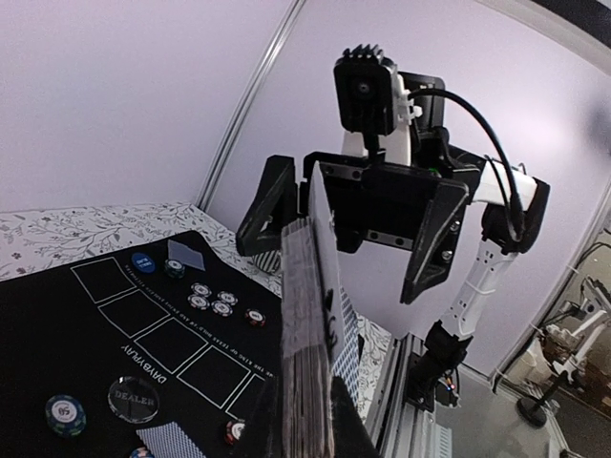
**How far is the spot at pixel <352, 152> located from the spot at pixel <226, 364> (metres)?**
0.354 metres.

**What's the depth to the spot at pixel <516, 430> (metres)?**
0.541 metres.

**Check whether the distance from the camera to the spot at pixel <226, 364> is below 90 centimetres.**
Yes.

